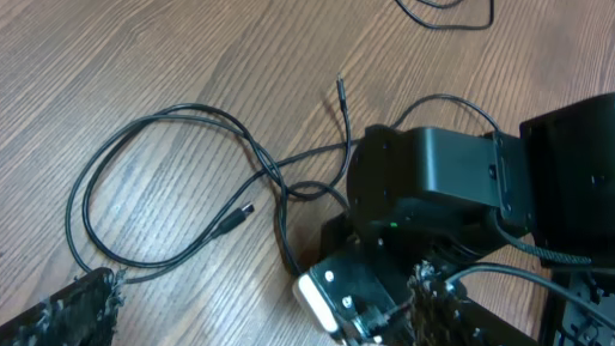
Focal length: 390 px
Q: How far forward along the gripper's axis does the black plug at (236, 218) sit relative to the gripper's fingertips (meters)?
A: 0.247
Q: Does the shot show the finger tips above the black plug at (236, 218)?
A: no
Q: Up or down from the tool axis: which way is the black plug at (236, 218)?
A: down
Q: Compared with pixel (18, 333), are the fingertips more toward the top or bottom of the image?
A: top
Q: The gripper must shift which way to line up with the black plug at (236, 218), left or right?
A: left
